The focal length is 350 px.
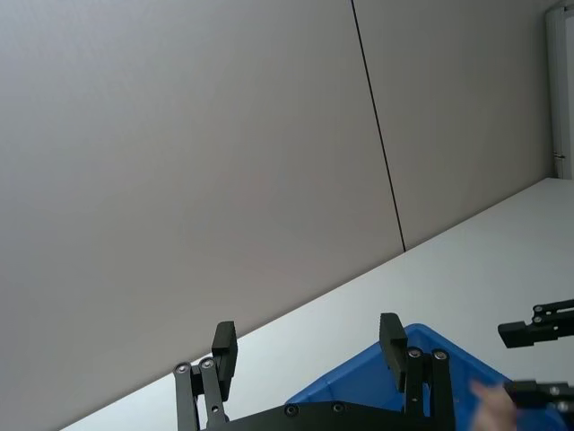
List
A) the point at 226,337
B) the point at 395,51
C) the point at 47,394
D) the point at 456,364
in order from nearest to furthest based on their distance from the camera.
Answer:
the point at 226,337 < the point at 456,364 < the point at 47,394 < the point at 395,51

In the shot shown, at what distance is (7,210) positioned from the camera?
43.0 centimetres

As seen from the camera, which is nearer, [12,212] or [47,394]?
[12,212]

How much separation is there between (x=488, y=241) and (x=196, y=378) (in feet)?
2.034

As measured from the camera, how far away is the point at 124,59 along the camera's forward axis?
451mm

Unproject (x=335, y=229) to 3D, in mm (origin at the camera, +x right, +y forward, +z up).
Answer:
(83, 619, -34)

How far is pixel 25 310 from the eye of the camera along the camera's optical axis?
45.5 centimetres

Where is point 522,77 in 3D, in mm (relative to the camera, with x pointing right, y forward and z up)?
(488, 730, 276)

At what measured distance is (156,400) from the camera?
1.609 ft

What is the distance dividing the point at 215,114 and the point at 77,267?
0.281 metres

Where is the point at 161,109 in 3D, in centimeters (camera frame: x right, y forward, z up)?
(-17.2, 47.9, 13.7)

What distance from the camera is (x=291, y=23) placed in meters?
0.528

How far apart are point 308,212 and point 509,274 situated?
323mm

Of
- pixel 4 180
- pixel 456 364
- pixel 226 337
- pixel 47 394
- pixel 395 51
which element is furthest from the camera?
pixel 395 51

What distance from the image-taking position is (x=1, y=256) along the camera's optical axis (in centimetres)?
43.5

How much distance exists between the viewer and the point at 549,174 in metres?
0.820

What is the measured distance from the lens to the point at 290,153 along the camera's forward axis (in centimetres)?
56.2

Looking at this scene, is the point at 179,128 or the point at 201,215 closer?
the point at 179,128

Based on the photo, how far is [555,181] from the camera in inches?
30.94

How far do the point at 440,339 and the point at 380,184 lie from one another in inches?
13.09

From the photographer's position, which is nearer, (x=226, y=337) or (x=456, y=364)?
(x=226, y=337)

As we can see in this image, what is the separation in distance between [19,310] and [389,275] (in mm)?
553

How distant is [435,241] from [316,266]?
0.250 m
